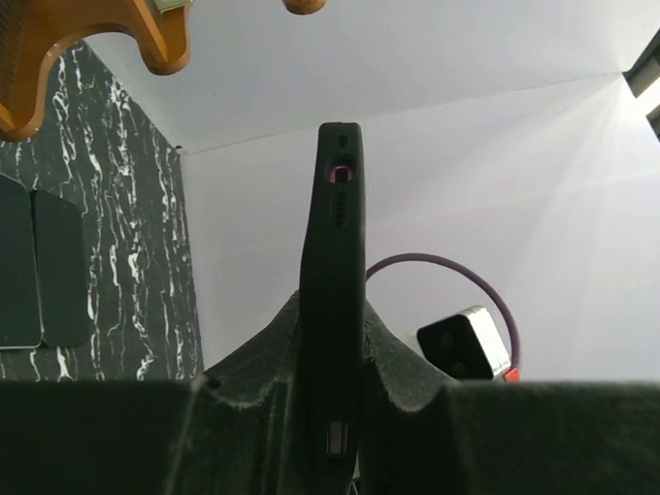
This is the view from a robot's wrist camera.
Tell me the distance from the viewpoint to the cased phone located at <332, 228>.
I'd estimate 0.097 m.
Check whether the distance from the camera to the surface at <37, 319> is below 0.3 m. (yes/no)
No.
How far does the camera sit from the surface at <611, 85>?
Close to 0.914 m.
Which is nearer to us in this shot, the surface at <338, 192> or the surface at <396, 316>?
It looks like the surface at <338, 192> is nearer.
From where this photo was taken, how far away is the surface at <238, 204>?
Roughly 0.918 m.
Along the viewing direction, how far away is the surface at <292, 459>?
0.083 m.
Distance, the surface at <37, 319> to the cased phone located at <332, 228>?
Roughly 0.380 m.
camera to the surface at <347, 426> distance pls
The surface at <347, 426> sits about 0.094 m away.
